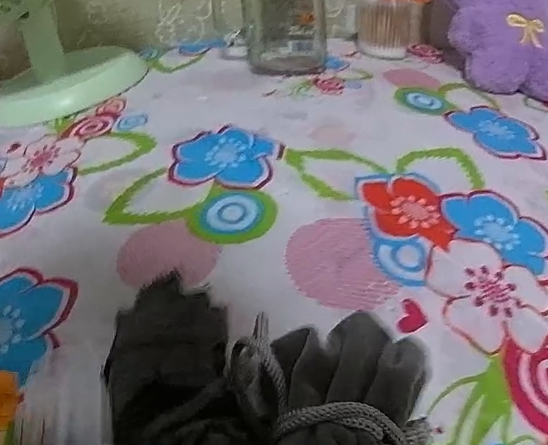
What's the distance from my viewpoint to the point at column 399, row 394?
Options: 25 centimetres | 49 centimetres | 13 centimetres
13 centimetres
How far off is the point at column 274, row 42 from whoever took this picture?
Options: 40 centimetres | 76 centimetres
40 centimetres
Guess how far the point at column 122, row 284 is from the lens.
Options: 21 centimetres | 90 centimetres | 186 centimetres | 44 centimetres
21 centimetres
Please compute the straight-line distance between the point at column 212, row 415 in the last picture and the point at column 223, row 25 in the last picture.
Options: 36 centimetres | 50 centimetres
50 centimetres
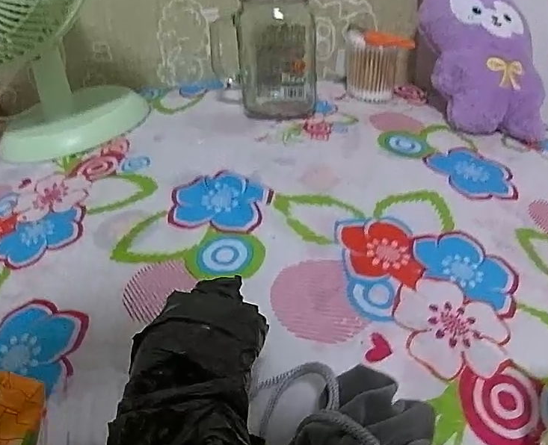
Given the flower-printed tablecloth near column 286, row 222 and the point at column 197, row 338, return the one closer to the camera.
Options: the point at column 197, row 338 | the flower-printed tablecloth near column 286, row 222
the point at column 197, row 338
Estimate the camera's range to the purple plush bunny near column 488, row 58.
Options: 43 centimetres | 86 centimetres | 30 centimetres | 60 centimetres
43 centimetres
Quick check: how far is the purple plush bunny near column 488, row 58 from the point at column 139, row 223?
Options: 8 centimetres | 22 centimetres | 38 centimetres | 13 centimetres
38 centimetres
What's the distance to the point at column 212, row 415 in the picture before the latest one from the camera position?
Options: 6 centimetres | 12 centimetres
12 centimetres
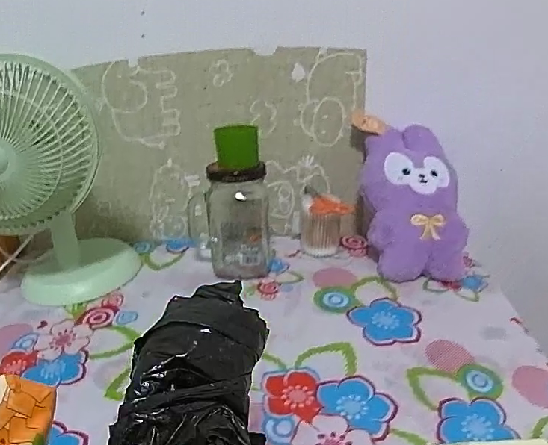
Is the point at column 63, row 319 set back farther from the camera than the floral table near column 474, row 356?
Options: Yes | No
Yes
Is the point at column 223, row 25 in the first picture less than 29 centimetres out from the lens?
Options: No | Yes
No
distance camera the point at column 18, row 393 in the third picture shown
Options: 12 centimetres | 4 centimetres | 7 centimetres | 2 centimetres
12 centimetres
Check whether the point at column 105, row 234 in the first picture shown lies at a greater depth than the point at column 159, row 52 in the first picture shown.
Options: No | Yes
No
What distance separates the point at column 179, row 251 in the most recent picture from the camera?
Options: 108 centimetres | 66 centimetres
66 centimetres
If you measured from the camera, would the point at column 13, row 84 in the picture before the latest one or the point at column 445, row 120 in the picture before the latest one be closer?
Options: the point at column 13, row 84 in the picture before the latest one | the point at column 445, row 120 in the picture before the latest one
the point at column 445, row 120 in the picture before the latest one
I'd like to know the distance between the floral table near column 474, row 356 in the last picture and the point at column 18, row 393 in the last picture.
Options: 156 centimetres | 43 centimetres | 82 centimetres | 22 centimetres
43 centimetres
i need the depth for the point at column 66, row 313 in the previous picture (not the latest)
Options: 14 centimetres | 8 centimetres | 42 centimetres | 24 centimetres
24 centimetres
